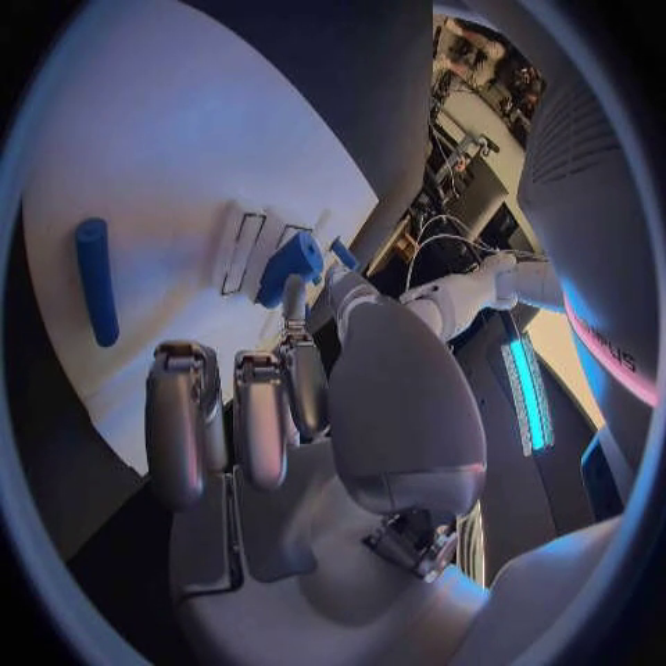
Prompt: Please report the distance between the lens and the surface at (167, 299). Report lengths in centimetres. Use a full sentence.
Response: The z-distance from the camera to the surface at (167, 299) is 9.2 centimetres.

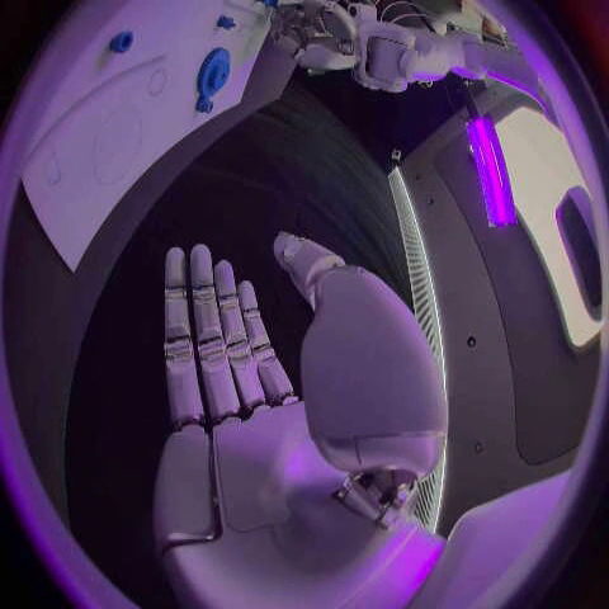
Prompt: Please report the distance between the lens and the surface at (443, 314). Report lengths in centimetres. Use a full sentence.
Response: The z-distance from the camera to the surface at (443, 314) is 149.2 centimetres.

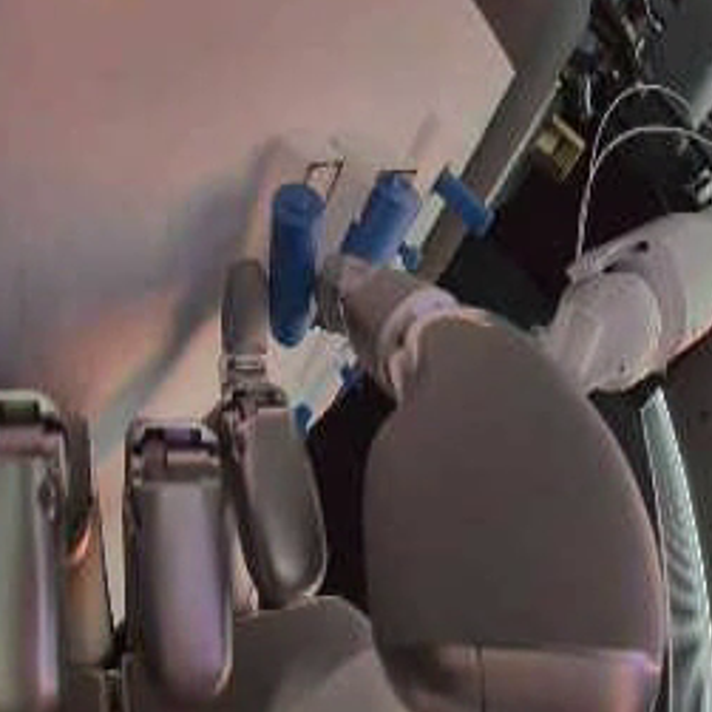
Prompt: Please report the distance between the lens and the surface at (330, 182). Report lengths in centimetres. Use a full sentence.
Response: The z-distance from the camera to the surface at (330, 182) is 12.1 centimetres.

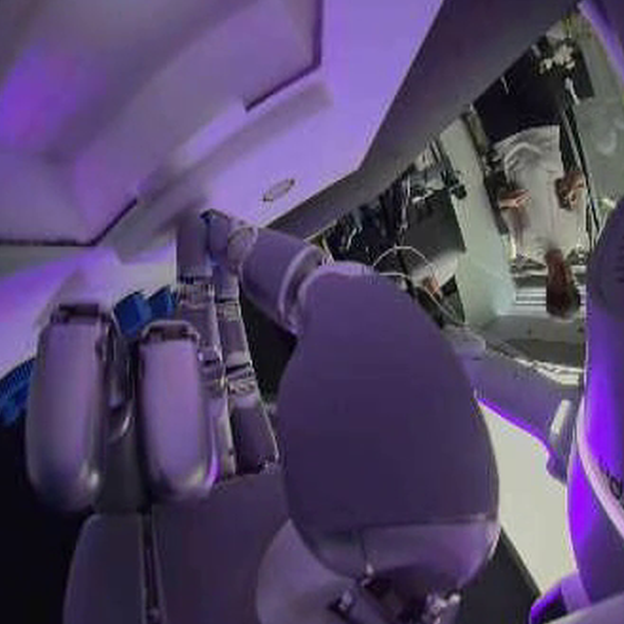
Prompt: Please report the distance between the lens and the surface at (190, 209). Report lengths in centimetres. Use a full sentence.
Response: The z-distance from the camera to the surface at (190, 209) is 10.2 centimetres.

